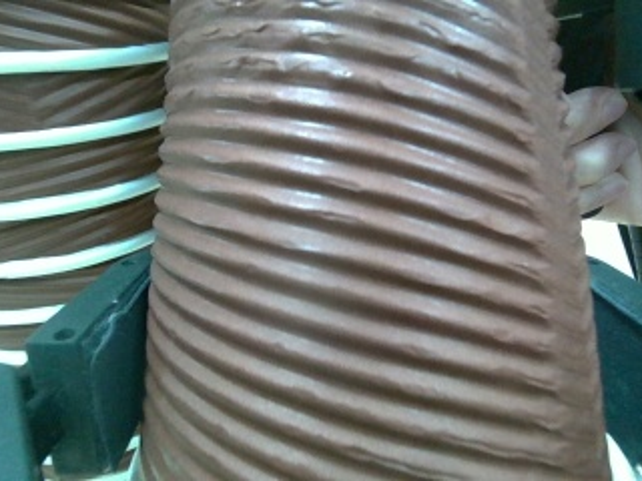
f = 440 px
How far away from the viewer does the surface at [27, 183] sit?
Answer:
0.095 m
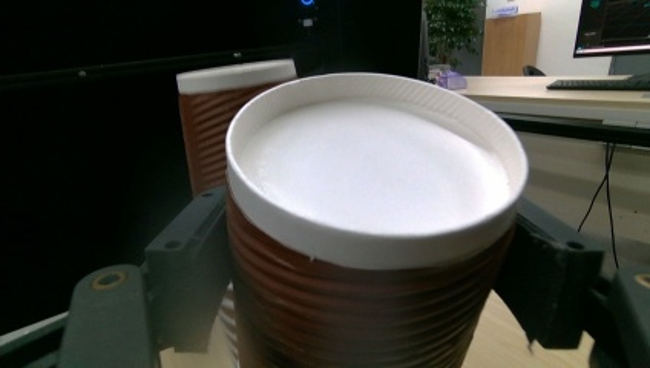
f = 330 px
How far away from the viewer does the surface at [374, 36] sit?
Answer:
1.337 m
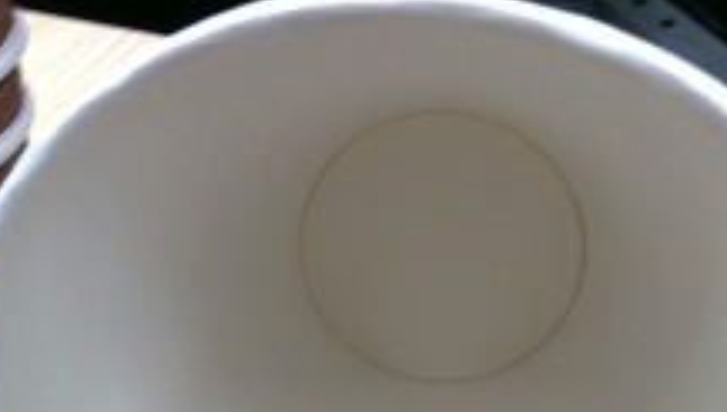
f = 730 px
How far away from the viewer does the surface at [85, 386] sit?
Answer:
0.078 m
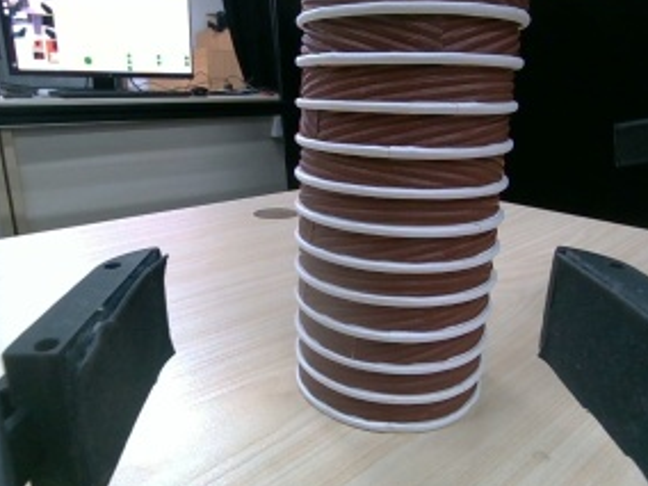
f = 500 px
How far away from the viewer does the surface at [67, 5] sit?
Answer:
1.534 m
